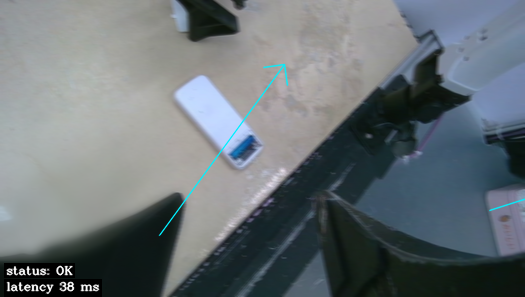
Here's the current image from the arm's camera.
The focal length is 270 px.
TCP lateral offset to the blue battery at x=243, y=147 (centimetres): 2.3 left
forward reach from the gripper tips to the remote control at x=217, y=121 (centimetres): 18.5
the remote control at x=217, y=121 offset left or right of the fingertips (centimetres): 5.7 left
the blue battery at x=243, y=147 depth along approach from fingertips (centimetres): 16.9
